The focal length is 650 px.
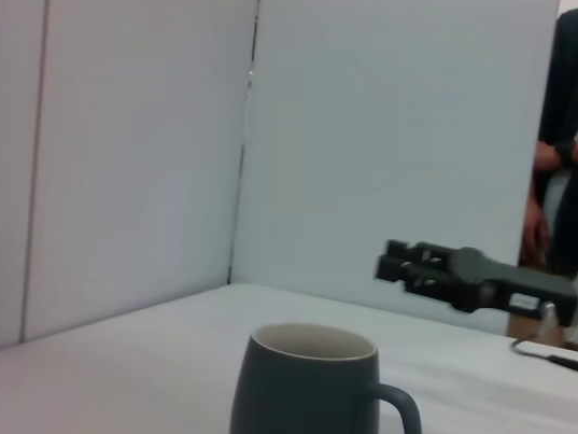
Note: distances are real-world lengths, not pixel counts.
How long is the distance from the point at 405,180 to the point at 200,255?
295 millimetres

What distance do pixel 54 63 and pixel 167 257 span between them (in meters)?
0.29

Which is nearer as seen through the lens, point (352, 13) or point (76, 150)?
point (76, 150)

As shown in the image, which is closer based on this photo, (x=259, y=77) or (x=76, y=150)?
(x=76, y=150)

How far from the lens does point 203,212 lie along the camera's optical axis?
2.803 feet

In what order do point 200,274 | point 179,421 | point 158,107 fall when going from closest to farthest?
point 179,421 < point 158,107 < point 200,274

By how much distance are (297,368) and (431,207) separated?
56.0 cm

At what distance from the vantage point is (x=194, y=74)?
0.78 metres

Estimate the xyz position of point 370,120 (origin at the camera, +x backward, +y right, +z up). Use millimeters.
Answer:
(-902, 112, 133)

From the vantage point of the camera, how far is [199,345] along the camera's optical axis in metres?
0.66

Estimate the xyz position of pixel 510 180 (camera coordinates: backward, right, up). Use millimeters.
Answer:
(-851, 287, 47)

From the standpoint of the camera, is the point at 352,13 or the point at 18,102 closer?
the point at 18,102

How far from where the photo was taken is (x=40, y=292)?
2.017ft

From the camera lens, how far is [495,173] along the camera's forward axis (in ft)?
2.81

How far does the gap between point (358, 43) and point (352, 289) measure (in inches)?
13.48

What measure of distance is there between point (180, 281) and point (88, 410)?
357mm

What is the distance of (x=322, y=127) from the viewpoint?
0.93 meters

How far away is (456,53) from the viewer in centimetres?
85.5

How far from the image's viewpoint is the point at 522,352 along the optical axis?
2.417 ft

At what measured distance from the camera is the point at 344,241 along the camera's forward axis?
3.068 feet

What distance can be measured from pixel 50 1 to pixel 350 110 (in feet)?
1.48

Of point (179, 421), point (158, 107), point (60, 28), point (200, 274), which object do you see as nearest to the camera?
point (179, 421)

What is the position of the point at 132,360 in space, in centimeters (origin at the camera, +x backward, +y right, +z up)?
(-60.0, -14.2, -13.1)
